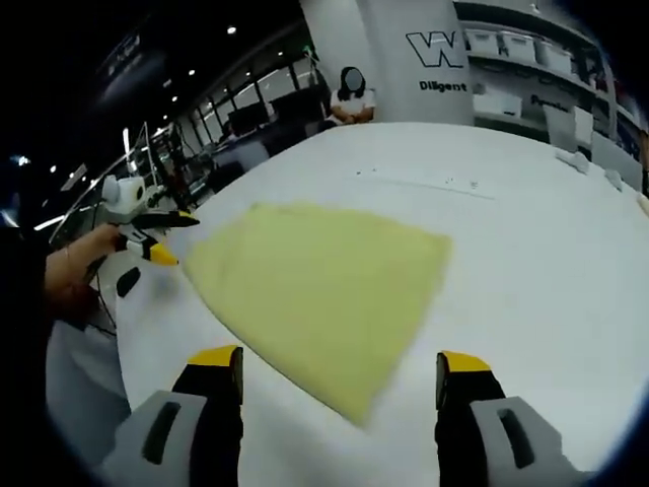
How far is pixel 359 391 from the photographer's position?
13.5cm

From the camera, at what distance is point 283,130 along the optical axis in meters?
1.915

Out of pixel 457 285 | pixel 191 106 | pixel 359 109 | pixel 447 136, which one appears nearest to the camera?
pixel 457 285

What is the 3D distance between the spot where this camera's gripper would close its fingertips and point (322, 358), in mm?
51

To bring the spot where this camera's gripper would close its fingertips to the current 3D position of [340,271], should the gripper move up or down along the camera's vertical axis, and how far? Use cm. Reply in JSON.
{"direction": "up", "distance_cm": 3.7}

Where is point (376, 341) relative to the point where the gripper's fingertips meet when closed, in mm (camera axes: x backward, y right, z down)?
(-35, 22, 16)

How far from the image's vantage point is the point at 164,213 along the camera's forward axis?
276 mm

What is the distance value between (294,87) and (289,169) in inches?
135.37

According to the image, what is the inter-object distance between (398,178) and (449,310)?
0.277 metres

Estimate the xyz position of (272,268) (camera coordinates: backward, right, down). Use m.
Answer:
(-0.259, -0.080, 0.018)

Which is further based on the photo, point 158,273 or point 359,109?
point 359,109

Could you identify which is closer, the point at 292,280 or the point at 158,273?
the point at 292,280

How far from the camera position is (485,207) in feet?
0.826

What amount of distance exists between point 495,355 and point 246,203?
1.678 ft

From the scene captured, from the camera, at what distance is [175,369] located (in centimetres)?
17.2

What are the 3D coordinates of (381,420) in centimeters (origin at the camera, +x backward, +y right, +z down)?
(-11.4, 3.2, 11.7)

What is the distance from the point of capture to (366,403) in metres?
0.127

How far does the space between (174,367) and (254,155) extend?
2248 mm

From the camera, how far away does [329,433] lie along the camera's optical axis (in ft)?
0.373

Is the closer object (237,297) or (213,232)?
(237,297)

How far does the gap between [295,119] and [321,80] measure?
0.594m

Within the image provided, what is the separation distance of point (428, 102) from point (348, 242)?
2457 mm

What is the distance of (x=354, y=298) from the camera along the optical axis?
0.653ft

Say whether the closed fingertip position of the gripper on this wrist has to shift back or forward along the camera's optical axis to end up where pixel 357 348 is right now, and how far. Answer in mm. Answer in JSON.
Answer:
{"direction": "forward", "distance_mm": 34}

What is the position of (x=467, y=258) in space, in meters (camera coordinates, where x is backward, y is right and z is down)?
(-0.199, 0.141, 0.004)

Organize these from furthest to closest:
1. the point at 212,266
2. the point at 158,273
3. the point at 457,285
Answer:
the point at 158,273 → the point at 212,266 → the point at 457,285

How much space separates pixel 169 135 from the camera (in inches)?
74.49
